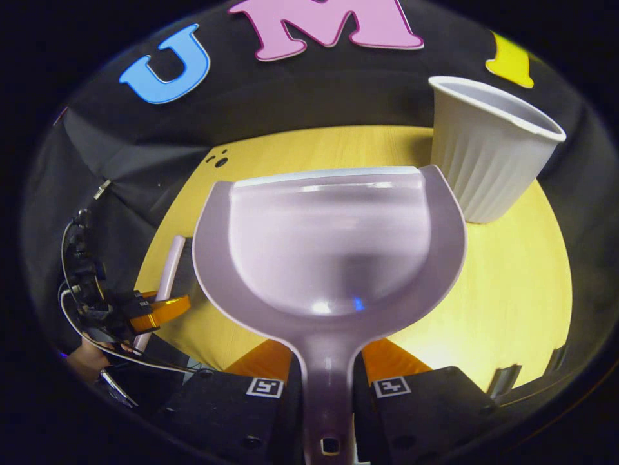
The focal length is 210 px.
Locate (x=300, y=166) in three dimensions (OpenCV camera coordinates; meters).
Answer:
(-0.027, -0.197, 0.523)

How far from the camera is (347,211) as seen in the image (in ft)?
0.55

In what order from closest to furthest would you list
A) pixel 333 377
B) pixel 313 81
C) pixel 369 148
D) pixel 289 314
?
pixel 333 377, pixel 289 314, pixel 313 81, pixel 369 148

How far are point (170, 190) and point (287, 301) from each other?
940 mm

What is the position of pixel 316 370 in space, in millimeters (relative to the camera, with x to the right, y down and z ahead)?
(2, 83, 87)

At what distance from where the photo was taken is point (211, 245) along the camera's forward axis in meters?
0.15

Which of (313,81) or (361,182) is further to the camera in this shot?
(313,81)

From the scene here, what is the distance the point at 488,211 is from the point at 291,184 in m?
0.34

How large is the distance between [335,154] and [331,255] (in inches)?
17.21

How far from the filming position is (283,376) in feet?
0.25

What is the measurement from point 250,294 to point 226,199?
0.10m

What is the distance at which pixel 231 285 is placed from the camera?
0.15 meters

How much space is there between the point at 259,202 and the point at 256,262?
0.06m

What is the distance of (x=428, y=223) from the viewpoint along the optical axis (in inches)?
5.86

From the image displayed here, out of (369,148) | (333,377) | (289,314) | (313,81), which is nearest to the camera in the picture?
(333,377)

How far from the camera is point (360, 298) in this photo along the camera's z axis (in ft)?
0.47

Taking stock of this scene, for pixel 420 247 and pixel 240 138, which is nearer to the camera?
pixel 420 247

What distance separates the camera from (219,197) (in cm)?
17.6

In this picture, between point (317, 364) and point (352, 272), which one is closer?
point (317, 364)

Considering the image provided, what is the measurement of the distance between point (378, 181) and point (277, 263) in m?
0.11

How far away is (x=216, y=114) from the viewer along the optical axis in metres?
0.48

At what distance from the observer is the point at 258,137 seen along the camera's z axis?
0.66 meters

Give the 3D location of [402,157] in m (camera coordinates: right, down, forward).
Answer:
(0.226, -0.213, 0.447)
